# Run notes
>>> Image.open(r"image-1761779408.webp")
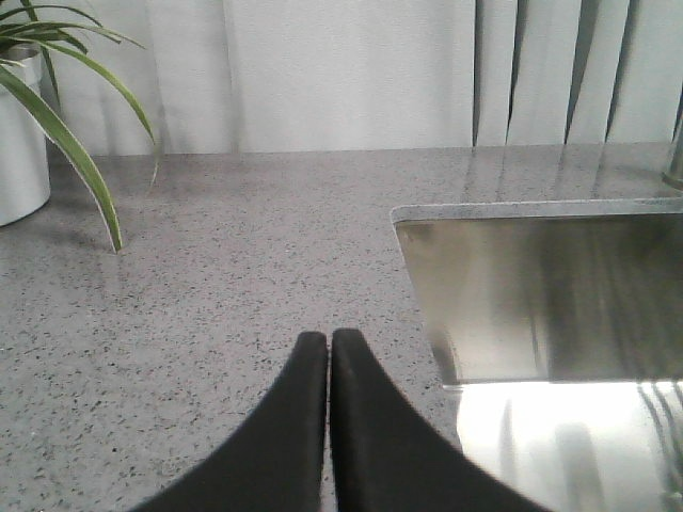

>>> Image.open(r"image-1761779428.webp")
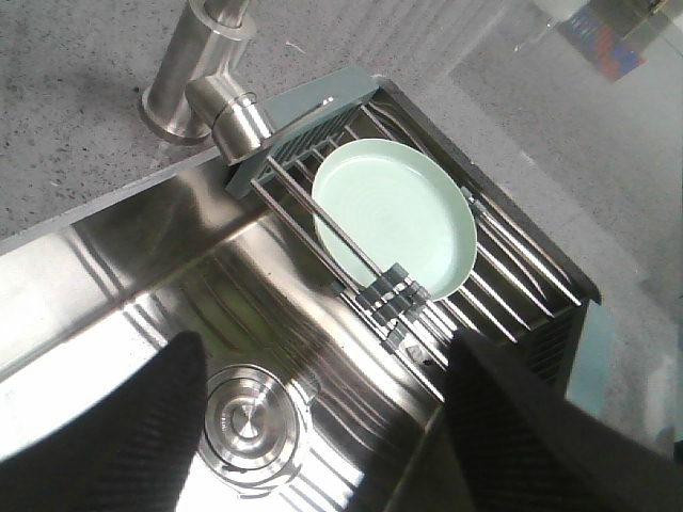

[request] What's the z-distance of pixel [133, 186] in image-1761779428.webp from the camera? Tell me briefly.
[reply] 33.1 centimetres.
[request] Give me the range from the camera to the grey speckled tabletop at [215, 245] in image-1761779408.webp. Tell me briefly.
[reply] 41.4 centimetres from the camera.
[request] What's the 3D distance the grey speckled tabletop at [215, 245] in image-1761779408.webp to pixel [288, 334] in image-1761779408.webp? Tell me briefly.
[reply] About 13.4 centimetres, straight-line.
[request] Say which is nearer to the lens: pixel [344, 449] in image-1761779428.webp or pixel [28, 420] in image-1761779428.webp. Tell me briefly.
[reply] Pixel [28, 420] in image-1761779428.webp is nearer the lens.
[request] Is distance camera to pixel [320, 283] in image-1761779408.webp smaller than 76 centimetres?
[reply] yep
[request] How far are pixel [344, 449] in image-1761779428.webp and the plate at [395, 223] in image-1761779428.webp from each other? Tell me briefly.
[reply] That's roughly 22.9 centimetres.
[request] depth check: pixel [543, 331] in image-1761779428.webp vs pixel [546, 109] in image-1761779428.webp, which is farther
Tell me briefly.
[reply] Pixel [546, 109] in image-1761779428.webp is the farther one.
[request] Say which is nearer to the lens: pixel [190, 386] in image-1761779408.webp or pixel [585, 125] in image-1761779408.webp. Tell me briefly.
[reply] The nearer one is pixel [190, 386] in image-1761779408.webp.
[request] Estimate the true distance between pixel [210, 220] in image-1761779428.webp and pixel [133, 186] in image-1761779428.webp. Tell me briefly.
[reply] About 14.5 centimetres apart.
